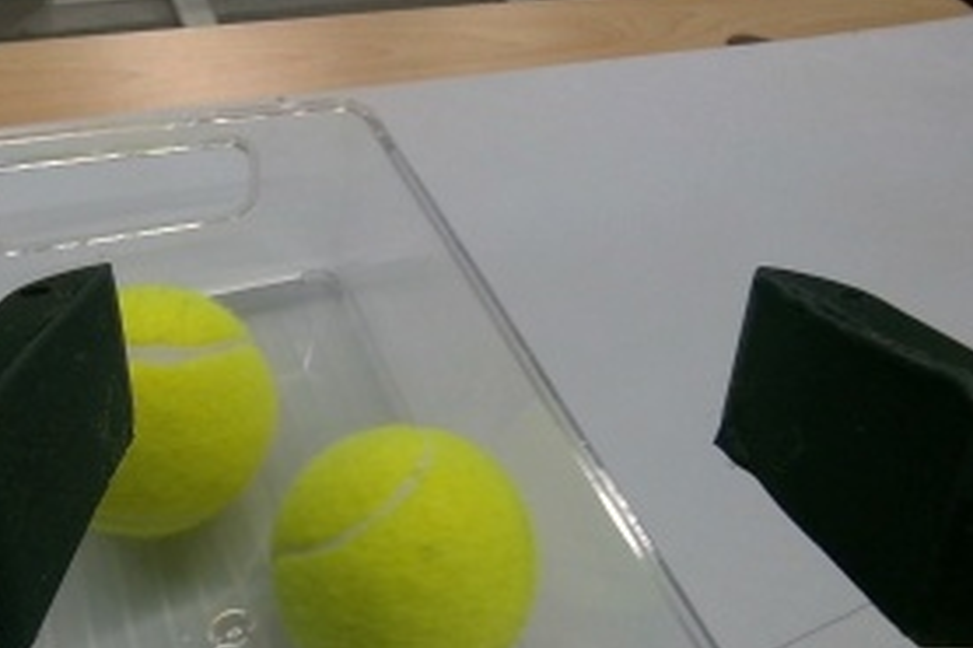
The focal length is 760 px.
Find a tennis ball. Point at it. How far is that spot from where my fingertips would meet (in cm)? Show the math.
Where the fingertips would meet: pixel (414, 342), depth ≈ 10.8 cm
Tennis ball: pixel (404, 544), depth ≈ 15.5 cm
Ahead = object depth − fingertip depth = 15.5 − 10.8 = 4.7 cm
Right of the fingertips ≈ 0.0 cm
Down from the fingertips ≈ 3.9 cm
Straight-line distance = √(ahead² + right² + down²) = √(4.7² + 0.0² + 3.9²) = 6.1 cm
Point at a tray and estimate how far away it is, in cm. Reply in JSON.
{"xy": [260, 204], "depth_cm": 26.0}
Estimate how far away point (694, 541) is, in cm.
24.9
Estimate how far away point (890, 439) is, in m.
0.076
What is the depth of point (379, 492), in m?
0.159
